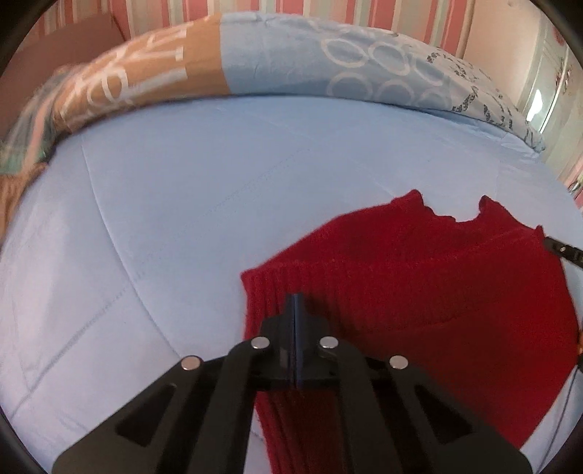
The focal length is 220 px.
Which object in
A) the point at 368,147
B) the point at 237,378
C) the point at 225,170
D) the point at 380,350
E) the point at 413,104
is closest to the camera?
the point at 237,378

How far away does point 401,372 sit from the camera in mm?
62

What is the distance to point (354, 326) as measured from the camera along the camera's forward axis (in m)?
0.130

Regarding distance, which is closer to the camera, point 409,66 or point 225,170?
point 225,170

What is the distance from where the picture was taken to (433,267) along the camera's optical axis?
15.4 cm

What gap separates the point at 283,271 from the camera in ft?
0.483

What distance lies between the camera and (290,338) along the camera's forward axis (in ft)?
0.290

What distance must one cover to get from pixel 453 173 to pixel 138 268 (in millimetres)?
403

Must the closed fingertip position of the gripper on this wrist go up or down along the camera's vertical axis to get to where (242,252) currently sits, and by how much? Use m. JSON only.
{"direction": "up", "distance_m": 0.024}

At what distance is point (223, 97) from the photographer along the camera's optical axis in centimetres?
36.3

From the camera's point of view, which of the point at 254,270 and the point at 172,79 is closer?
the point at 254,270

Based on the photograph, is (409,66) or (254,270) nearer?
(254,270)

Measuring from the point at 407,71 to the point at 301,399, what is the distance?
542 mm

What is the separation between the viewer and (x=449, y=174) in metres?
0.254

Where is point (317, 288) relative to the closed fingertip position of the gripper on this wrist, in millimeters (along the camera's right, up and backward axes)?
(16, 3, -11)

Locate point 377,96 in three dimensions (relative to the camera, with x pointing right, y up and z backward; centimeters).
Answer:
(17.2, 28.8, -36.1)

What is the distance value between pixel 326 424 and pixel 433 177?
292mm

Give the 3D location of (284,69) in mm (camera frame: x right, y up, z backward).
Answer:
(-13, 307, -323)

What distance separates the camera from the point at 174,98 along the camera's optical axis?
1.170ft

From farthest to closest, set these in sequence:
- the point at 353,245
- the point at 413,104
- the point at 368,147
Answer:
the point at 413,104 → the point at 368,147 → the point at 353,245

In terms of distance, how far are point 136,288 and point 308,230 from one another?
0.520 feet

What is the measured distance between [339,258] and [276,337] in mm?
91

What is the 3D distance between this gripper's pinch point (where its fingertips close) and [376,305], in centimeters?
5.7

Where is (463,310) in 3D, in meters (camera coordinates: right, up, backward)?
(0.135, -0.056, -0.132)

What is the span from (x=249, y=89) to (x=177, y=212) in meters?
0.301

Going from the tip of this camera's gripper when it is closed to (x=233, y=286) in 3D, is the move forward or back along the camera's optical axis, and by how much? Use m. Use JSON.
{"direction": "forward", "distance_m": 0.031}

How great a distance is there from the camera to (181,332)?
0.453 ft
